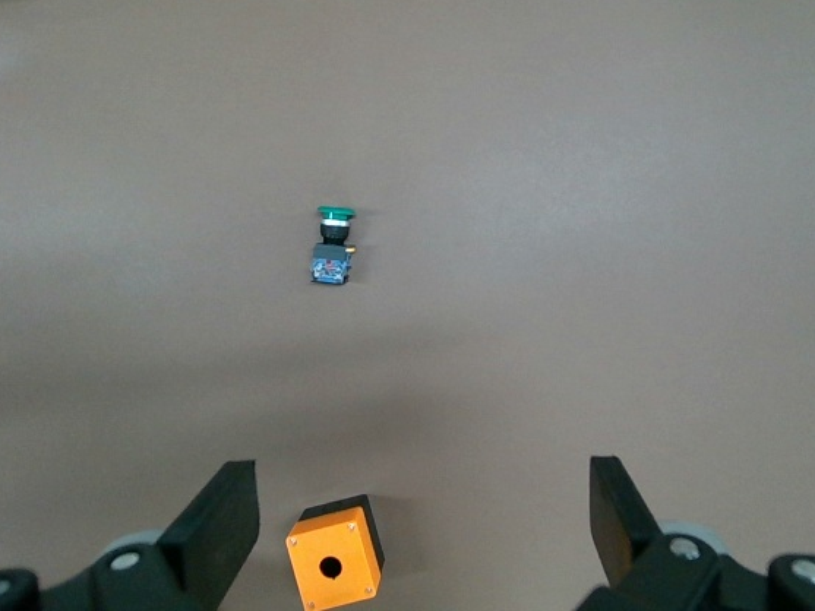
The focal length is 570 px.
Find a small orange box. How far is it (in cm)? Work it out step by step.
Location: (335, 553)
Endpoints: (293, 565), (378, 542)
Apparent size = sqrt((378 - 293)^2 + (565 - 542)^2) = 88 px
Actual size: about 8.5 cm
Depth = focal length * actual size / apparent size = 570 * 8.5 / 88 = 55.1 cm
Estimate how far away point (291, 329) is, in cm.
60.6
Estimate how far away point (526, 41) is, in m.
0.592
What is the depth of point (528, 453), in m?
0.605
